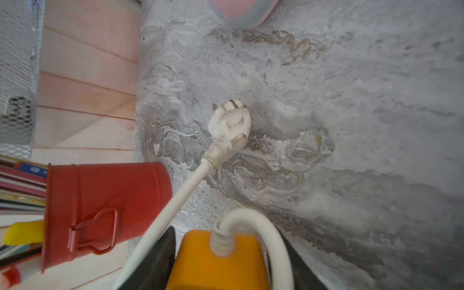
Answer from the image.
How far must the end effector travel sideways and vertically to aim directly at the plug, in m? right by 0.004 meters / up by 0.047 meters
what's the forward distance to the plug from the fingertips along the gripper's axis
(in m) 0.050 meters
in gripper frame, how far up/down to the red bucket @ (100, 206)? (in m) down by 0.033 meters
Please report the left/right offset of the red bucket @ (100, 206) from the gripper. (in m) left by 0.120 meters
